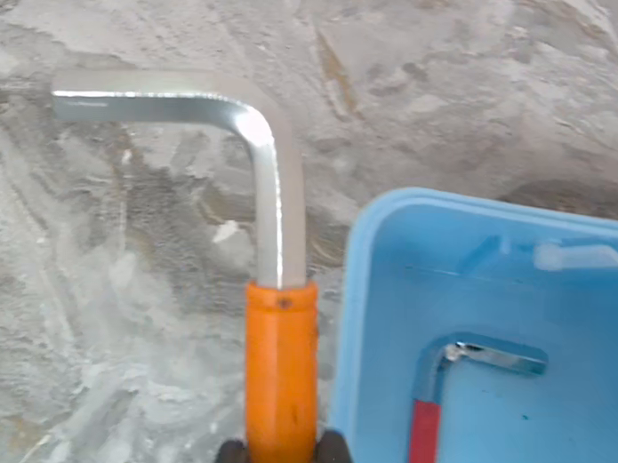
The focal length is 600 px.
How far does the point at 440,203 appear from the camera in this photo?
213 mm

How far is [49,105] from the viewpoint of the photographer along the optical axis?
295 millimetres

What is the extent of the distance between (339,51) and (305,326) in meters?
0.235

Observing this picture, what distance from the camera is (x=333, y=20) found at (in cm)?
31.1

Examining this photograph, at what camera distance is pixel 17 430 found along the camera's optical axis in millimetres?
263

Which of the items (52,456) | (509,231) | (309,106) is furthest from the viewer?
(309,106)

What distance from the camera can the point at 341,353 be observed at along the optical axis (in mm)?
203

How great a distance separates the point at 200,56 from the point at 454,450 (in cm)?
20.9

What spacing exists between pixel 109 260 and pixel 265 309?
0.670 feet

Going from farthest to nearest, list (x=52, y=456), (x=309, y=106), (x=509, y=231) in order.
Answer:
(x=309, y=106)
(x=52, y=456)
(x=509, y=231)

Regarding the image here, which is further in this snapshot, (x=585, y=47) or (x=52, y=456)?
(x=585, y=47)

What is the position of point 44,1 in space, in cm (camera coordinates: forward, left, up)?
(30.9, 14.9, 12.1)

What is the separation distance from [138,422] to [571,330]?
191 millimetres

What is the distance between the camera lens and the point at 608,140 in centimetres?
30.0

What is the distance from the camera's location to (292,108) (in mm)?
299

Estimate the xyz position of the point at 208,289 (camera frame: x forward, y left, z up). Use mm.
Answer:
(278, 48, -23)

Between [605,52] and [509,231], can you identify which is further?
[605,52]

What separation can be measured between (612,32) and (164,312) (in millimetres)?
264

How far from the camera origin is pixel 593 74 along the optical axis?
12.12 inches

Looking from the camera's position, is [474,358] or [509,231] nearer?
[509,231]

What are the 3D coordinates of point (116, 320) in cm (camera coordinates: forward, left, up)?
(27.4, 8.8, -3.6)

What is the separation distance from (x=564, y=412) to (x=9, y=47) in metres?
0.314

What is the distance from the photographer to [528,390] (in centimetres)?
27.1
